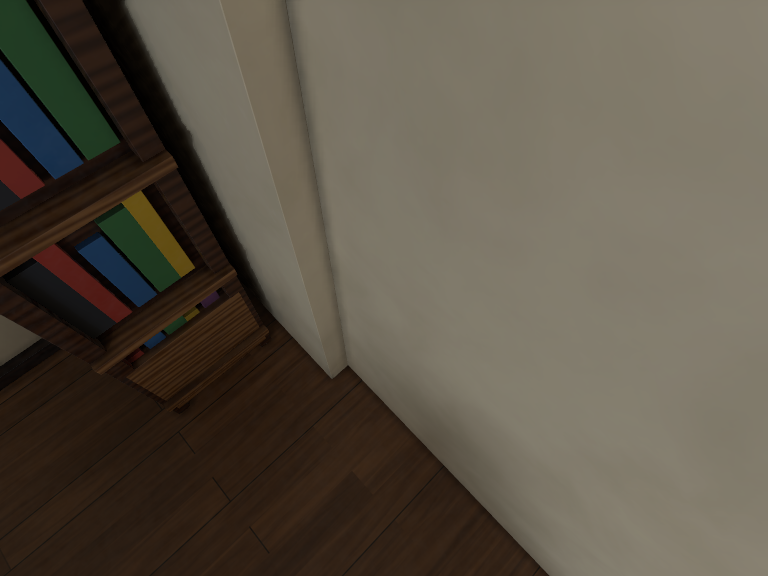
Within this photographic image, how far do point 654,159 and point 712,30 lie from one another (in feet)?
0.362

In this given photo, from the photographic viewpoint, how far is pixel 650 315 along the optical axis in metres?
0.529

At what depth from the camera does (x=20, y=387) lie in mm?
2141

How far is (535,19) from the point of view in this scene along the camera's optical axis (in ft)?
1.330

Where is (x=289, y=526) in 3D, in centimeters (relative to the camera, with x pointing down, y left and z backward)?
(97.1, 38.5, -190.7)

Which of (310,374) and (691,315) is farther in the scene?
(310,374)

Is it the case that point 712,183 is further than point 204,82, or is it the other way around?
point 204,82

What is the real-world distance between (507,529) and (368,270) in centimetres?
136.2

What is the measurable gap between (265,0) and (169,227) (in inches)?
34.65

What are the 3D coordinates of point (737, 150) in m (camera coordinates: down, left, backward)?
(-0.103, -0.266, -0.352)

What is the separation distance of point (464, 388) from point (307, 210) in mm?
579

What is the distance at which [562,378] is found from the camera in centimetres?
77.0

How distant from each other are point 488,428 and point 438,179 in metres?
0.793

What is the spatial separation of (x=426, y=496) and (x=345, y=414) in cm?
48.8

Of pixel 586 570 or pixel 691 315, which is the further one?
pixel 586 570

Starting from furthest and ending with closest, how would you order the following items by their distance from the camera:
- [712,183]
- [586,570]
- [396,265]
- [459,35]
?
[586,570]
[396,265]
[459,35]
[712,183]

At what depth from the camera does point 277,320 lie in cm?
231.1

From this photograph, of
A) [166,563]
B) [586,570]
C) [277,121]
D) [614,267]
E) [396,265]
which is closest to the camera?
[614,267]

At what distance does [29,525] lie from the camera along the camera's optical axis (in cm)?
189.2

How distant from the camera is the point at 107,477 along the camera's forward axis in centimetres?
197.7

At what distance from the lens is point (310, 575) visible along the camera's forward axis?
1.831 meters

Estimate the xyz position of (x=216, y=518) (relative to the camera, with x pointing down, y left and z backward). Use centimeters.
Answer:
(94.3, 68.5, -191.5)

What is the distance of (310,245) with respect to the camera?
119.4cm
